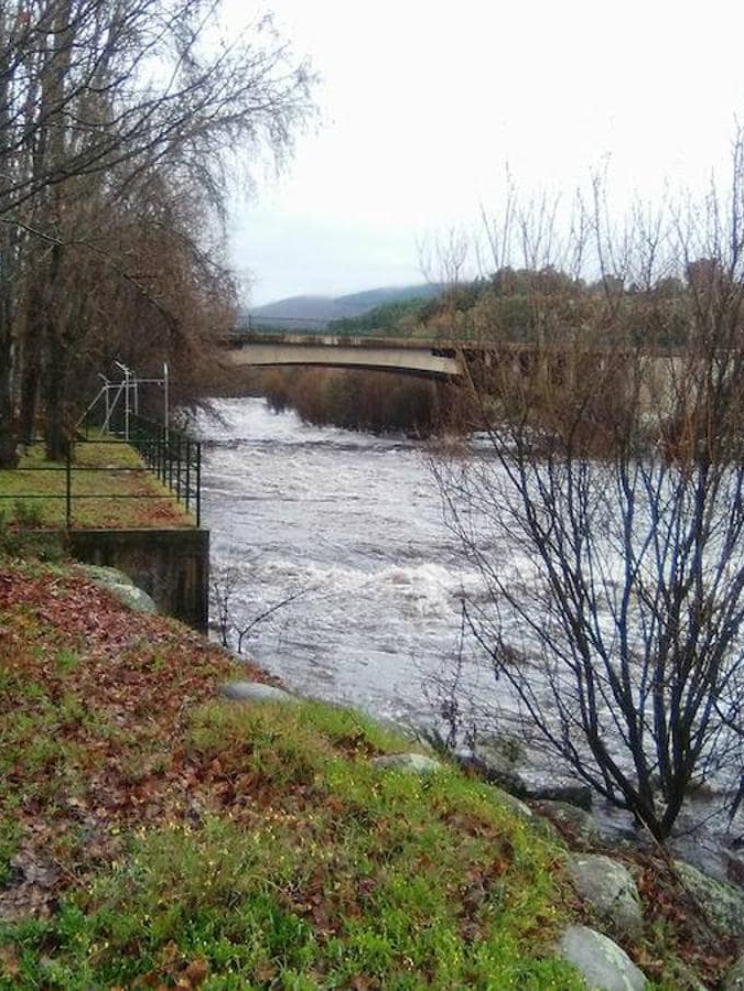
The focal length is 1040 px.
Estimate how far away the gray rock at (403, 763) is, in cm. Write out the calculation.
Endpoints: (375, 758), (440, 768)
Actual size ≈ 37.0 cm
Size in the image = √((440 - 375)² + (768 - 758)²) = 66 px
Depth = focal length · actual size / size in the image = 1040 · 37.0 / 66 = 583.0 cm
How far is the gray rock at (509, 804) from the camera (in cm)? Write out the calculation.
Endpoints: (488, 788), (533, 814)
Actual size ≈ 30.5 cm
Size in the image = √((533 - 488)² + (814 - 788)²) = 52 px
Depth = focal length · actual size / size in the image = 1040 · 30.5 / 52 = 610.0 cm
